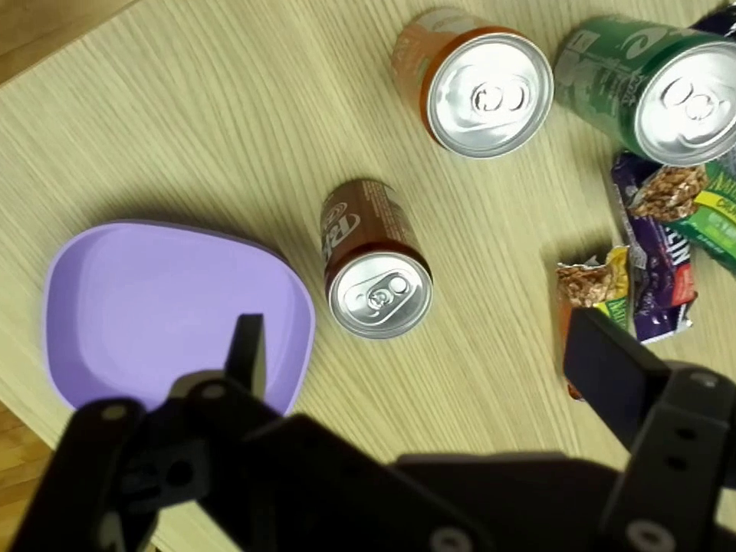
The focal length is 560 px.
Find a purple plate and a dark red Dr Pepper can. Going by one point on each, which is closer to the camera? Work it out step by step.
Purple plate: pixel (153, 307), depth ≈ 41.0 cm
Dark red Dr Pepper can: pixel (379, 260), depth ≈ 27.6 cm
Comparison: 27.6 < 41.0
Closer: dark red Dr Pepper can
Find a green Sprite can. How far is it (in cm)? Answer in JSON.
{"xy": [658, 89], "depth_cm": 24.2}
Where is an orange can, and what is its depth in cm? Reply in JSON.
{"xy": [478, 83], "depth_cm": 24.0}
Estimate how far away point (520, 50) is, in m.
0.233
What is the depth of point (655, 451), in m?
0.085
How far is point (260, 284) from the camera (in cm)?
40.1
